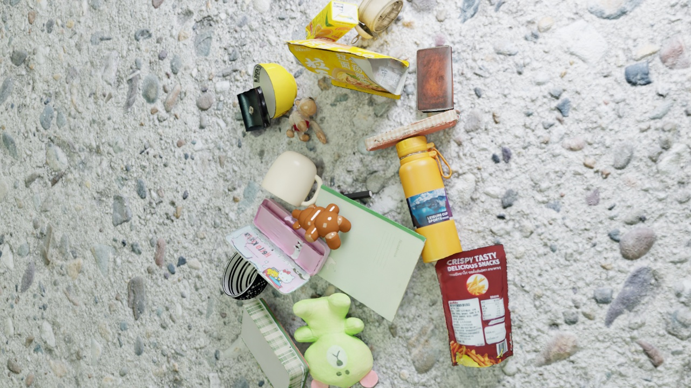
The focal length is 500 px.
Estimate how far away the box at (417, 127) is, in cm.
94.8
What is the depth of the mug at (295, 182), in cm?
103.7
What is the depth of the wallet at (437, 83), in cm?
95.8
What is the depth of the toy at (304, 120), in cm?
104.7
